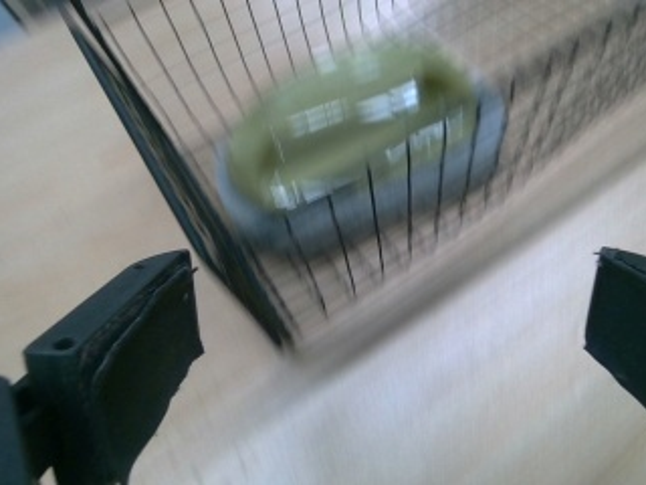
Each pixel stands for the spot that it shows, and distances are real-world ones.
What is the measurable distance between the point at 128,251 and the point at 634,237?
0.235 m

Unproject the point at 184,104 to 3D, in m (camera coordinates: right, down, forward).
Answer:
(-0.084, -0.085, 0.271)

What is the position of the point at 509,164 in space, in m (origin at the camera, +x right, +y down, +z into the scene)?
(0.092, -0.038, 0.210)

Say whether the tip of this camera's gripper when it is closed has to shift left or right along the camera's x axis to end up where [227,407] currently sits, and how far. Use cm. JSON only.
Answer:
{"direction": "left", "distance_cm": 5.3}

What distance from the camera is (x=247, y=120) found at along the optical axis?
188mm

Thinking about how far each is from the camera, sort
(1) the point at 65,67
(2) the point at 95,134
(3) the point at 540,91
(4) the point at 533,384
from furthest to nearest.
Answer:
(1) the point at 65,67, (2) the point at 95,134, (3) the point at 540,91, (4) the point at 533,384

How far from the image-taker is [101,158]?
261 mm

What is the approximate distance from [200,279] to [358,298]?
7.5cm

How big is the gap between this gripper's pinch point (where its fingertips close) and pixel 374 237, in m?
0.089

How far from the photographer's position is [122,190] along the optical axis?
24.4cm

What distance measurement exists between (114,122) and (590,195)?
0.270 m

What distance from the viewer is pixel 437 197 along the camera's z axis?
194mm

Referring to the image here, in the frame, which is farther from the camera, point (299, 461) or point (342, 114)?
point (342, 114)

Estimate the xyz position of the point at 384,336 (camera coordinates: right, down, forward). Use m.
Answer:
(0.025, 0.038, 0.178)

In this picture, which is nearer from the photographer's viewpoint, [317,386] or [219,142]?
[317,386]

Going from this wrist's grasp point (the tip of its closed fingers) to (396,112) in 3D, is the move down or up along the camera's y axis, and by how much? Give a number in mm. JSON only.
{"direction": "up", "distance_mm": 61}

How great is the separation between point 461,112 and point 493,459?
0.138 metres

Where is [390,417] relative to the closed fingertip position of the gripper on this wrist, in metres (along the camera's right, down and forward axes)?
(0.010, 0.059, 0.050)

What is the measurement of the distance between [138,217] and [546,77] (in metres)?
0.233

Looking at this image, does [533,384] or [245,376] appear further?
[245,376]

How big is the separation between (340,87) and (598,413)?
16.1 cm

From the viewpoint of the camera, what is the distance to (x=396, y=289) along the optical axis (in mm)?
187

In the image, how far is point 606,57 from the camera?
235mm

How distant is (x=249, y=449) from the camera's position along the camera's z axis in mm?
165

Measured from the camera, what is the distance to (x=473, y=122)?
0.625 feet

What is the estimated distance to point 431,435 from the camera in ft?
0.512

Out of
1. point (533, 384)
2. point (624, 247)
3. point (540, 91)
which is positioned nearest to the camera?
point (533, 384)
